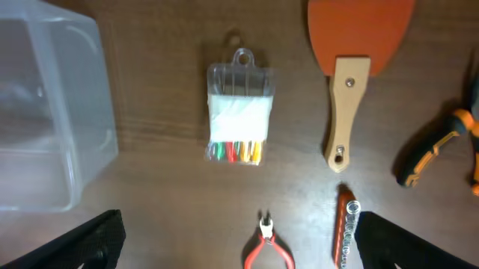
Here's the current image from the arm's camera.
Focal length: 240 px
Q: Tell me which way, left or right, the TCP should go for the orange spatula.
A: right
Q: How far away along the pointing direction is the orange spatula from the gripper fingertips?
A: 18.7 cm
